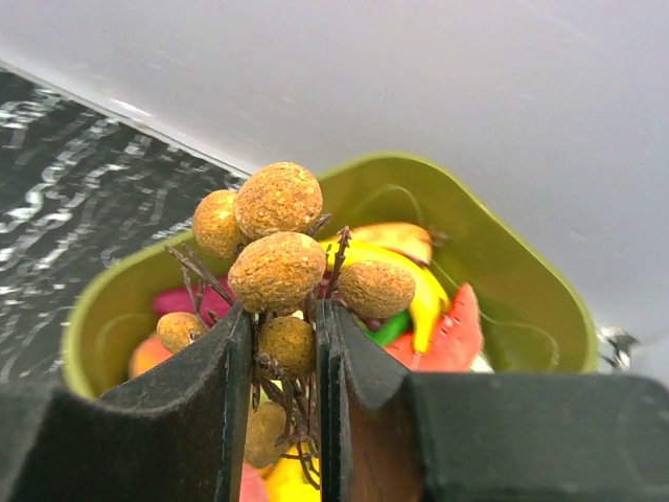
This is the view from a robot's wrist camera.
**What's the z-distance of pixel [409, 107] from the camera?
A. 30.1 cm
B. 48.7 cm**
B.

**Pixel [63, 138]: less than 90 cm from camera?
A. Yes
B. No**
A.

**Compare the depth of pixel [626, 53] and pixel [293, 73]. Which is farther?
A. pixel [626, 53]
B. pixel [293, 73]**
B.

**What distance is pixel [645, 338] from the camera at?
A. 59.1 cm
B. 25.9 cm
C. 39.1 cm
D. 17.1 cm**
A.

**What's the depth of pixel [346, 351] in this frame?
A. 43.6 cm
B. 20.4 cm
C. 93.1 cm
D. 9.6 cm**
D.

**Does pixel [269, 29] fall at a range of less than 110 cm from the camera?
A. Yes
B. No**
A.

**How much is the distance from pixel [645, 338] to pixel [346, 351]?
A. 63.9 cm
B. 98.3 cm**
A.

